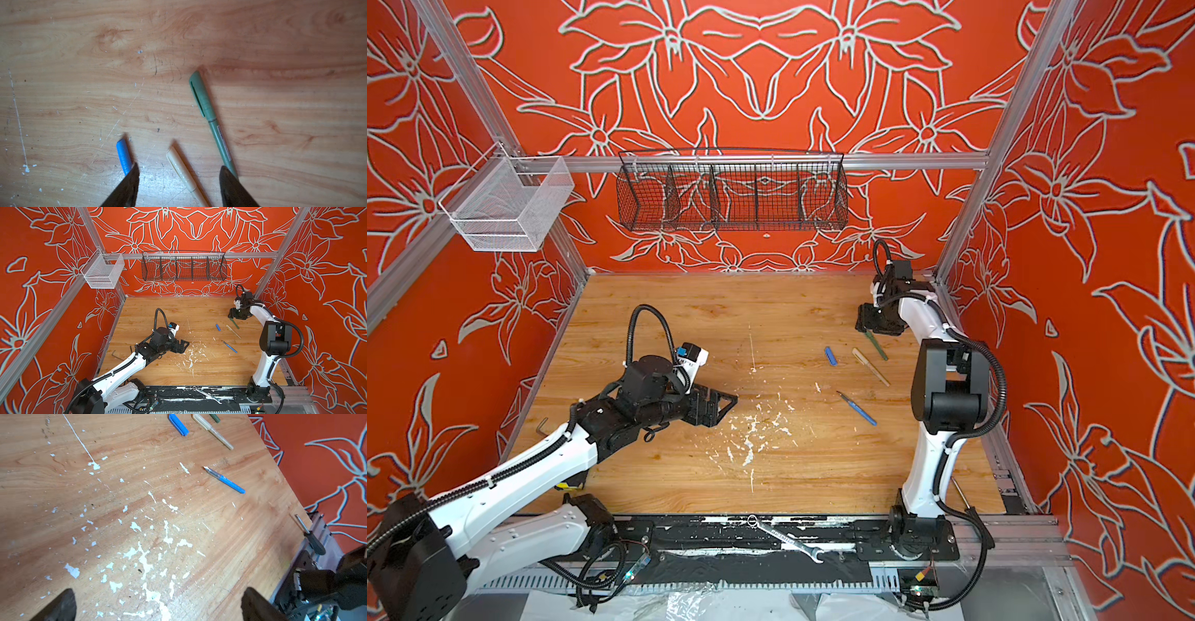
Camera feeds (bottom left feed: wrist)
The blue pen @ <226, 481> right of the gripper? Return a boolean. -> True
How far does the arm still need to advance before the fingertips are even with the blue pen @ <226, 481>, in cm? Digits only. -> 30.3
